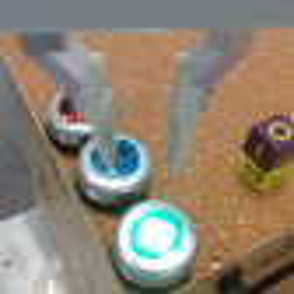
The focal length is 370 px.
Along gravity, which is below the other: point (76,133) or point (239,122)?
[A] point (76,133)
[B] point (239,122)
[B]
